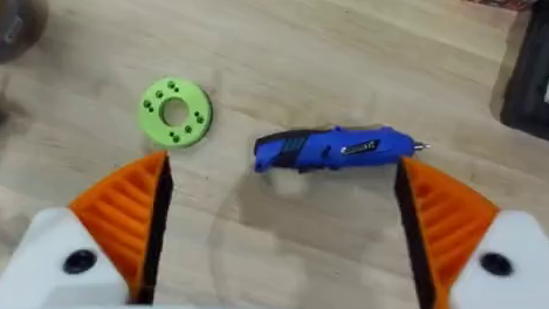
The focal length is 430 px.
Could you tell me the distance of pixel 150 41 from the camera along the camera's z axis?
0.559 m

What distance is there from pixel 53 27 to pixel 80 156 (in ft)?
0.562

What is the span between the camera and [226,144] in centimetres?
55.7

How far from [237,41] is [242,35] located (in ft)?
0.036

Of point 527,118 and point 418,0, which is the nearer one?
point 527,118

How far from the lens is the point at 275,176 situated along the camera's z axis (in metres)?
0.559

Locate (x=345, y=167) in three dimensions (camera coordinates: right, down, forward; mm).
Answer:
(94, 18, 564)

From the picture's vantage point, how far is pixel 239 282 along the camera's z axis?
550 millimetres

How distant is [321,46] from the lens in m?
0.570

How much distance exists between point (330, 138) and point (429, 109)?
0.507ft

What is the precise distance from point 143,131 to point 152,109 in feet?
0.114

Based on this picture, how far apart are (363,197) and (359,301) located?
0.135m

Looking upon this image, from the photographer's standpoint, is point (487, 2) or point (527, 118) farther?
point (487, 2)

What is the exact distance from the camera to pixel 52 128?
0.548 meters

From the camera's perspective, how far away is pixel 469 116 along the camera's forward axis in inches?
22.66

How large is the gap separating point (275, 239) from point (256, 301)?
81 millimetres

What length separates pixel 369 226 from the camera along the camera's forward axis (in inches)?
22.12

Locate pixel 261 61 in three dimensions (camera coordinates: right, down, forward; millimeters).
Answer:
(-17, -124, 565)

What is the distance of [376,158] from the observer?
1.738 ft

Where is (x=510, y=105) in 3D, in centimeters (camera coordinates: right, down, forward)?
(30.7, -6.3, 54.9)
